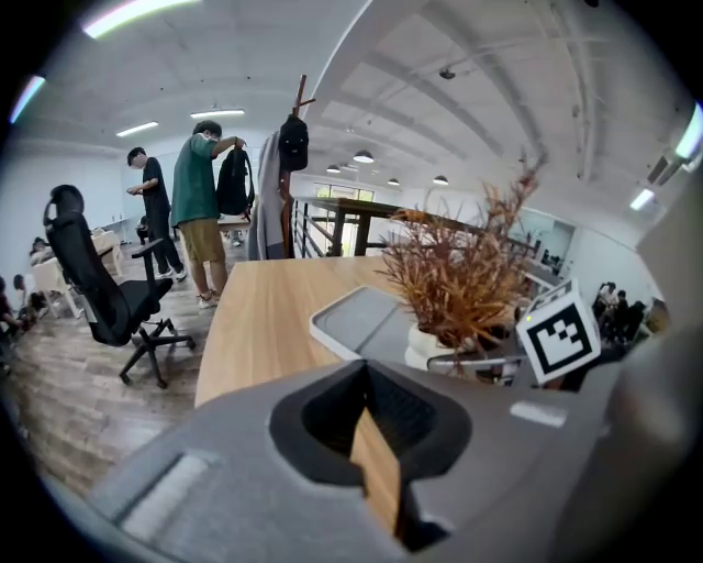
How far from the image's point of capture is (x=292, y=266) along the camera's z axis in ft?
1.932

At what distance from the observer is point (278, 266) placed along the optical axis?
57.6 centimetres

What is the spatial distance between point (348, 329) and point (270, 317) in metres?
0.176

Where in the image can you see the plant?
[461,274]

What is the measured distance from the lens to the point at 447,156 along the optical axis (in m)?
4.868

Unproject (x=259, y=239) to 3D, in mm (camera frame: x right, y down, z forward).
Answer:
(-524, -213, 805)

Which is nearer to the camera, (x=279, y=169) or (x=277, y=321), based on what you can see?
(x=277, y=321)

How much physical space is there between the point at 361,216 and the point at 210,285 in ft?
6.630

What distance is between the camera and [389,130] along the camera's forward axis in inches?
152.47

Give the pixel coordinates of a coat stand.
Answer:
(299,101)

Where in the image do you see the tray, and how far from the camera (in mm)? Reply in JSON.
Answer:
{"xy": [357, 326], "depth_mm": 334}

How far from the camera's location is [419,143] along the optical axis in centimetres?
432.8

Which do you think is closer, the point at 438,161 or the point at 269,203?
the point at 269,203

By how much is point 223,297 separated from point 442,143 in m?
6.562

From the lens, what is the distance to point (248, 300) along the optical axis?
37.3 cm

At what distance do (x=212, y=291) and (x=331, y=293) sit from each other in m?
1.861

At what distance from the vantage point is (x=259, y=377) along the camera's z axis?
0.212 meters

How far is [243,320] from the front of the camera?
31.0cm

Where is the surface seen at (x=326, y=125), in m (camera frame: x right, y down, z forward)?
(-0.884, -4.444, 3.758)

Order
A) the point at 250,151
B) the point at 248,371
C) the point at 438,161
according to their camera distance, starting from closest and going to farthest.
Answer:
1. the point at 248,371
2. the point at 250,151
3. the point at 438,161
